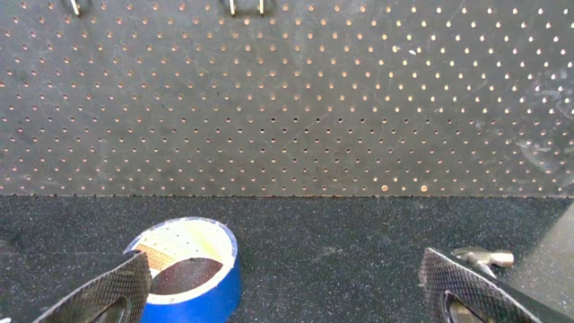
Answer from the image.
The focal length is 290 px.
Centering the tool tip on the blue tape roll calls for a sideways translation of 6.1 centimetres left.
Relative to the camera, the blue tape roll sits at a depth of 21.6 centimetres.
